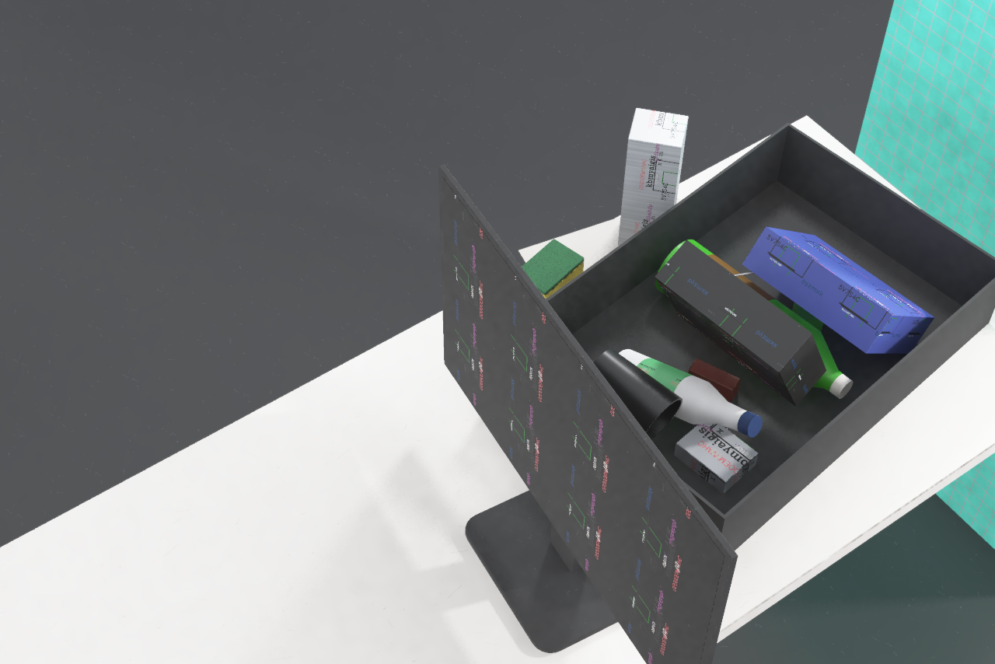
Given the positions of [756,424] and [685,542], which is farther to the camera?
[756,424]

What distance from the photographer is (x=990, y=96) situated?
2.41 metres

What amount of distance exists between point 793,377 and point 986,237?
74.5cm

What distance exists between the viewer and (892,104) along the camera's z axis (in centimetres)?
260.4

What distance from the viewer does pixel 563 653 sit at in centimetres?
191.9

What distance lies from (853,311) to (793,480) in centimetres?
24.6

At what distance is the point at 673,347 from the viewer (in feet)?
7.29

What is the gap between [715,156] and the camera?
3.60 metres

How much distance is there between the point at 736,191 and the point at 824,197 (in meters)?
0.14

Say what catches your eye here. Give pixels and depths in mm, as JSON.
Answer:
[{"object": "sponge", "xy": [553, 267], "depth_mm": 2265}]

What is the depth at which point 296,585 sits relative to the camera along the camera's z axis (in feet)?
6.48

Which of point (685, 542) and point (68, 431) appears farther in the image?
point (68, 431)

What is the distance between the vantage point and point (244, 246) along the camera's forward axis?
3.42m

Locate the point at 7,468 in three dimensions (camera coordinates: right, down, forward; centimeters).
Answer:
(-95.4, 26.6, 304.1)

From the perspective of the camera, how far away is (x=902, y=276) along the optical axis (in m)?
2.31

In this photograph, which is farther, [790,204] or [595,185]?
[595,185]

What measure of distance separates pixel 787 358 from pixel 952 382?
382 millimetres

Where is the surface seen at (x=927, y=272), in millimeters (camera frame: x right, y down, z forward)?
(631, -87, 2292)
